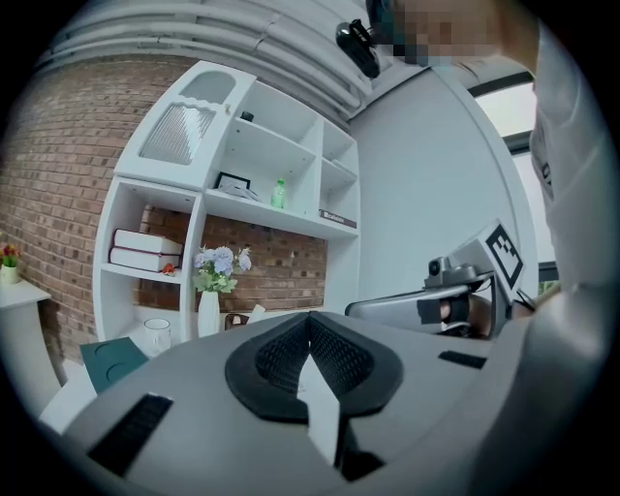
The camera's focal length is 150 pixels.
If I'm looking through this camera, how far away is pixel (x=199, y=293)? -> 55.8 centimetres
Distance from pixel (x=331, y=145) to pixel (x=251, y=226)? -> 73.9 centimetres
Give me the range from the camera to pixel (x=366, y=140). -> 110.7 centimetres
